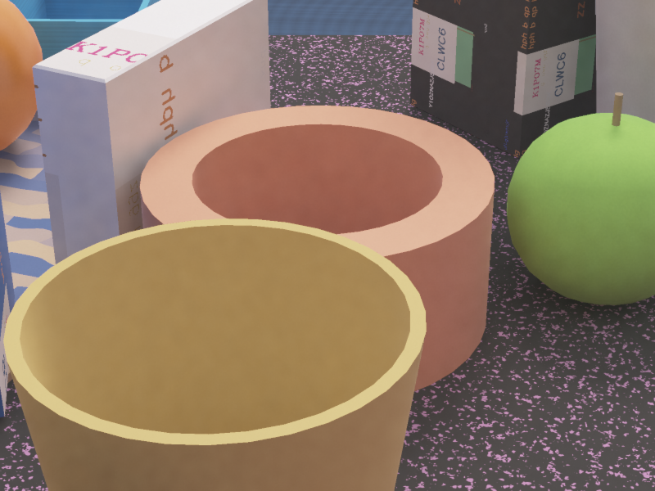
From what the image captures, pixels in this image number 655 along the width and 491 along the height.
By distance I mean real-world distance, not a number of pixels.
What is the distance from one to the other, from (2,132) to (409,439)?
21.6 cm

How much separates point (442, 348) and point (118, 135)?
0.12 m

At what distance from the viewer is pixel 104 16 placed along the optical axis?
25.24 inches

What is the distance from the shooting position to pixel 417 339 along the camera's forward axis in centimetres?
25.3

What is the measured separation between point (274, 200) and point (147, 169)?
0.181 ft

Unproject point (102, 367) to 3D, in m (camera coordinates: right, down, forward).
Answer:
(-0.049, 0.026, 0.291)

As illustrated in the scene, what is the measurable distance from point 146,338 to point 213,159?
137 millimetres

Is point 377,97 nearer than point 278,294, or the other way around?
point 278,294

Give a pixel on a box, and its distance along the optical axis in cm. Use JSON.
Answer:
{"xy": [140, 105], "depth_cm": 41.5}

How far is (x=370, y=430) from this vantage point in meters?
0.24

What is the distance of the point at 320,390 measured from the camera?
0.30 m

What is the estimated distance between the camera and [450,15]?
53.6 centimetres

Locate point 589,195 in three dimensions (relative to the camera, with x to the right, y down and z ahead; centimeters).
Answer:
(7.8, -1.5, 39.9)

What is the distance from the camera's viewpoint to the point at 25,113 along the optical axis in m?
0.51

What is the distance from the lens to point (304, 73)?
0.61 m

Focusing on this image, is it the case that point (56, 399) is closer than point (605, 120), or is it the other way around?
point (56, 399)

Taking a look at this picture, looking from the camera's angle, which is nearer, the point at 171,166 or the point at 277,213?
the point at 171,166

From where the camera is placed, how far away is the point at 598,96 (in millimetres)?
503
